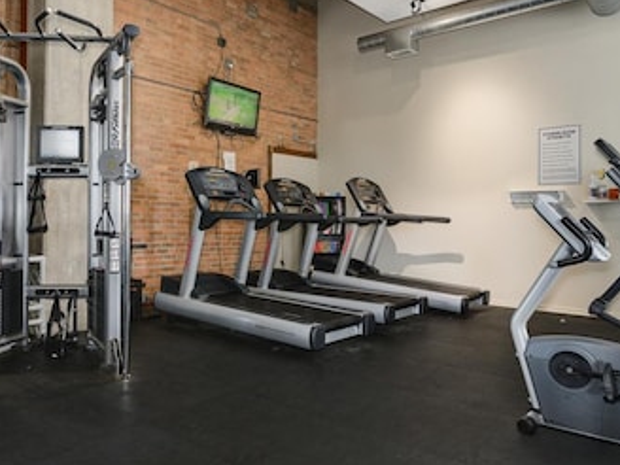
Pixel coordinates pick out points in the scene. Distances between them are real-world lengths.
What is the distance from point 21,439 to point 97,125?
2404 millimetres

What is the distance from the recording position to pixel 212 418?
2.81 meters

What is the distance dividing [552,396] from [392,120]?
210 inches

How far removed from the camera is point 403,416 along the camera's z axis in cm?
302

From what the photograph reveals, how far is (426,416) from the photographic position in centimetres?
304

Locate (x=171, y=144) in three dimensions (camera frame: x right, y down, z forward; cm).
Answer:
(-174, -109, 619)

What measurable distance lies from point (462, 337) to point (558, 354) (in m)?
2.21

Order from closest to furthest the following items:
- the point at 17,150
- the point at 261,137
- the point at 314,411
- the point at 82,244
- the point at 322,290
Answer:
the point at 314,411 → the point at 17,150 → the point at 82,244 → the point at 322,290 → the point at 261,137

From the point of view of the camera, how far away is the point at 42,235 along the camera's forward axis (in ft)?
14.5

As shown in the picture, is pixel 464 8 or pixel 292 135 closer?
pixel 464 8

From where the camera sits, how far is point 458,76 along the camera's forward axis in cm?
706

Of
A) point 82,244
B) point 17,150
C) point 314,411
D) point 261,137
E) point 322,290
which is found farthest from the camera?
point 261,137

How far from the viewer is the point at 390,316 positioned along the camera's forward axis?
5244 millimetres

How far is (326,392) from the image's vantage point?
3.35 metres

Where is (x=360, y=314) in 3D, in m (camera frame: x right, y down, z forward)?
(0.41, 0.71, 4.67)

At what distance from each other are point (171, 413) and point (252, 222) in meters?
2.63

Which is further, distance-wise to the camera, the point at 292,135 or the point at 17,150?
the point at 292,135

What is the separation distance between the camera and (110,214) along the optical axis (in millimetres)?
3571

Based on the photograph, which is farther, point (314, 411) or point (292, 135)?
point (292, 135)

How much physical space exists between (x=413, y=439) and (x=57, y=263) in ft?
11.2

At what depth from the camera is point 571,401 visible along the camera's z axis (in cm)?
283

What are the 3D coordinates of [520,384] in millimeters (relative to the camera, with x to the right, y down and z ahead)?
(1351, 991, 3677)

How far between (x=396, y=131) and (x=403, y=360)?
4.19 m
